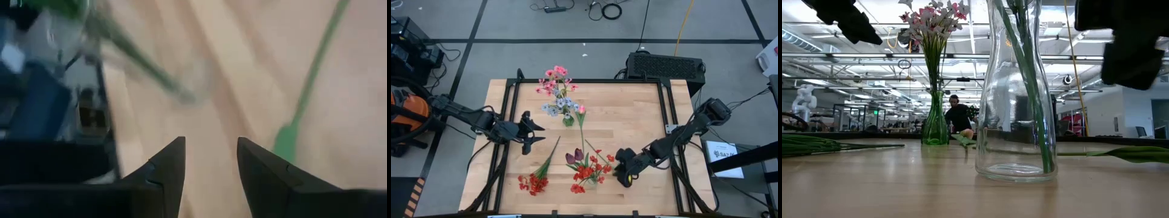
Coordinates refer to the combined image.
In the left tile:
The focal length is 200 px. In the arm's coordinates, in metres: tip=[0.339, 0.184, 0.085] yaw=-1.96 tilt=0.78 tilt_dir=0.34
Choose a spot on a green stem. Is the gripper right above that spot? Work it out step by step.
Green stem: pixel (308, 85)
Where the gripper would land: (260, 145)
Error right in the image ≈ 0.046 m
Error up in the image ≈ 0.054 m
Image right, in the arm's axes = (cos(yaw), sin(yaw)) = (cos(-1.96), sin(-1.96)) = (-0.379, -0.925)
Image up, in the arm's axes = (-sin(yaw), cos(yaw)) = (0.925, -0.379)
Move = error right × image right + error up × image up = 0.046 × (-0.379, -0.925) + 0.054 × (0.925, -0.379) = (0.033, -0.063) m
New position = tip + move = (0.339, 0.184) + (0.033, -0.063) = (0.372, 0.121) m
Length of the move = √(0.033² + (-0.063)²) = 0.071 m
Lined up (within 0.02 m)? 0.071 ≥ 0.02, so no
